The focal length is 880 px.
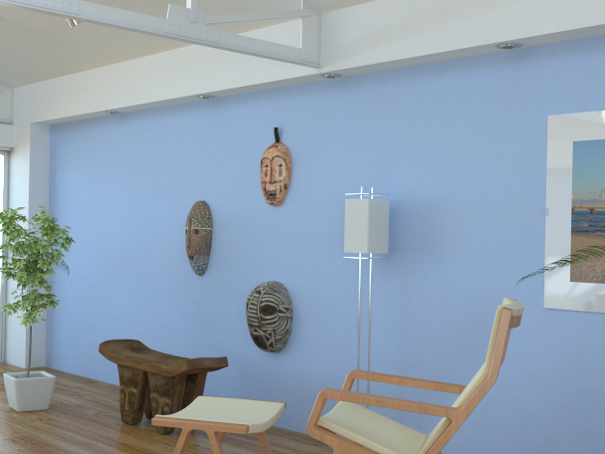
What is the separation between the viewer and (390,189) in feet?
16.7

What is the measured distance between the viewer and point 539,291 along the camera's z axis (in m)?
4.41

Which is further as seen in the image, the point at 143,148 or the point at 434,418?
the point at 143,148

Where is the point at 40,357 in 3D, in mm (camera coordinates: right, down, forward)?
(-2376, 1187, 7860)

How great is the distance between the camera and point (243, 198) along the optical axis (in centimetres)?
600

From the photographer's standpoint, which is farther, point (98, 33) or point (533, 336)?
point (98, 33)

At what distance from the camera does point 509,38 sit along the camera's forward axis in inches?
170

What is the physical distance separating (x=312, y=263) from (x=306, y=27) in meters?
1.43

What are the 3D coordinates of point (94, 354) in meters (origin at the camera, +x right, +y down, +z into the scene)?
(-1.75, 1.07, 7.31)

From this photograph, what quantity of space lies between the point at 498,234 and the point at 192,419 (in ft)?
6.03

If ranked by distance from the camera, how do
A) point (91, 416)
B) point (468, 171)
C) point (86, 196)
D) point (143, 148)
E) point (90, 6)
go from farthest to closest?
point (86, 196), point (143, 148), point (91, 416), point (468, 171), point (90, 6)

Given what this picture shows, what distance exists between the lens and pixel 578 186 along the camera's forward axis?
4.27 meters

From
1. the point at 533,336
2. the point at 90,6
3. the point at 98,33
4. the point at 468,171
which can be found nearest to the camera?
the point at 90,6

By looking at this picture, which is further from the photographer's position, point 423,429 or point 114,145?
point 114,145

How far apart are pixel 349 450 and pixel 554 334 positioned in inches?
52.2

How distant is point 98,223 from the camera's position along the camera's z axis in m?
7.31

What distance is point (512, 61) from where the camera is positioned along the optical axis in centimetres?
455

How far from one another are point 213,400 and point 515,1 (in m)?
2.42

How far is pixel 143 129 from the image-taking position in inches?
270

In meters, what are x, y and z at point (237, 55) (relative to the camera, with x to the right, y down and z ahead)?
(-0.43, -1.12, 5.77)

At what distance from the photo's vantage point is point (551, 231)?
4.36 meters

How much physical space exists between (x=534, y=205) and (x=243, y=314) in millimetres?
2284

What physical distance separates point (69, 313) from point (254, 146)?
108 inches
